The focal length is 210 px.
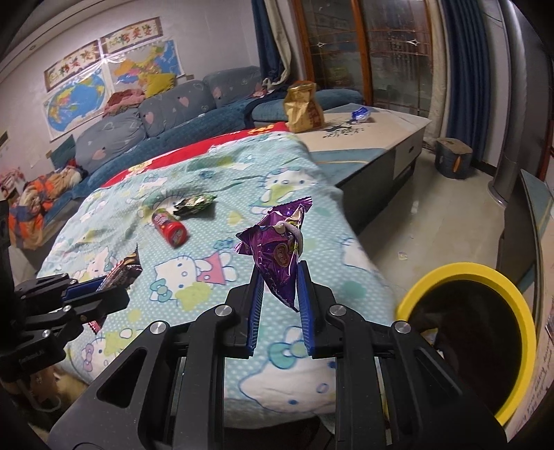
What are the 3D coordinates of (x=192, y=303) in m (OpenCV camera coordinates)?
(-0.090, 0.089, 0.203)

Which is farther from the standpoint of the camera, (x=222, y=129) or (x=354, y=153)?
(x=222, y=129)

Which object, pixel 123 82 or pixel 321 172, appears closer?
pixel 321 172

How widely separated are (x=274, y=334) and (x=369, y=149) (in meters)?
0.794

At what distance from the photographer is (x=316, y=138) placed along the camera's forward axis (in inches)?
36.32

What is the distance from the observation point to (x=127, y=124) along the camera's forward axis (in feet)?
6.118

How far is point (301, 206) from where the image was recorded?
147 millimetres

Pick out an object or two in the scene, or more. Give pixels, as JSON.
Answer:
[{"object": "bin", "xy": [519, 312]}]

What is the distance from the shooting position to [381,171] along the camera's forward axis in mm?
817

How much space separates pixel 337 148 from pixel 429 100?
5.527 ft

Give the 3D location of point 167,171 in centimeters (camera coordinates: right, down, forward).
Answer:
(-27.6, -12.4, 47.9)

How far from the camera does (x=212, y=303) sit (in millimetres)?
201

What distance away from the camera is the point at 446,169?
1197 mm

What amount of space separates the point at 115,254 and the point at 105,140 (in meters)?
2.416

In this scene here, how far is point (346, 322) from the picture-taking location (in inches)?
2.78

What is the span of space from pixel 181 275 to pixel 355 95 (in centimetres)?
221.9

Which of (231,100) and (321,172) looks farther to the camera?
(231,100)

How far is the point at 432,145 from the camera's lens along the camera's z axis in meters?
1.418
